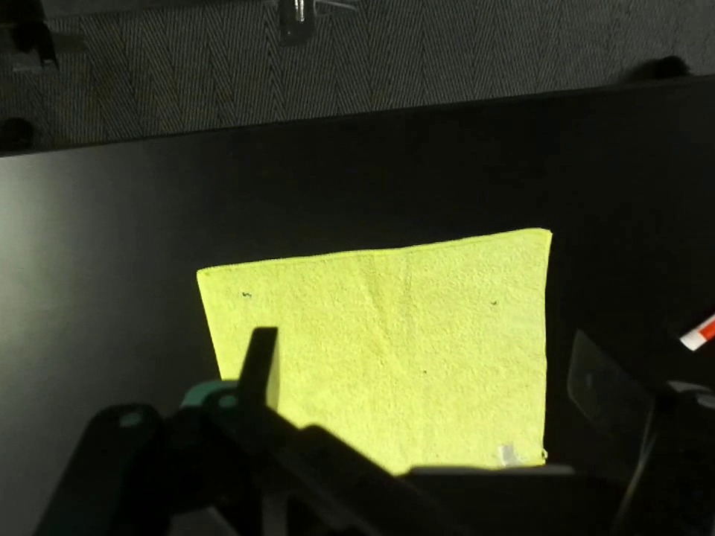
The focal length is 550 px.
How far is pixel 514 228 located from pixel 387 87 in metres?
0.698

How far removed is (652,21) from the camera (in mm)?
1163

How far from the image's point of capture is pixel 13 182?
48.2 centimetres

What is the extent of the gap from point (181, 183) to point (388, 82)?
30.20 inches

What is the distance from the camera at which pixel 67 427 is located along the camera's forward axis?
0.600m

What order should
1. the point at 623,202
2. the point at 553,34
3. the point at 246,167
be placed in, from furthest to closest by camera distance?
the point at 553,34 → the point at 623,202 → the point at 246,167

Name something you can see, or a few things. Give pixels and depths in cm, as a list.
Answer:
- towel (396, 357): 61.5 cm

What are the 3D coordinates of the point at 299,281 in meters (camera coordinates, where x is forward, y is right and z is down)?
(0.562, -0.060, 0.014)

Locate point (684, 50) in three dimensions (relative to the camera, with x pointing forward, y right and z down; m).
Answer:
(1.198, 0.687, -0.459)

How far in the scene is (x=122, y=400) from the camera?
0.594 m

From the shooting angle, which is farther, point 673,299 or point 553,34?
point 553,34

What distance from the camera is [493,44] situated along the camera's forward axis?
1.149m

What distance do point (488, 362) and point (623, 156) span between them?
0.257 metres

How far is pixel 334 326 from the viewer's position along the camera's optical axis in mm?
589

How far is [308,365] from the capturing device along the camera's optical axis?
606 mm

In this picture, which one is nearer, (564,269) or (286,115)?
(564,269)

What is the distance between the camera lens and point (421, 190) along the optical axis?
539mm

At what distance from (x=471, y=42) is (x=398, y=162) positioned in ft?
2.440
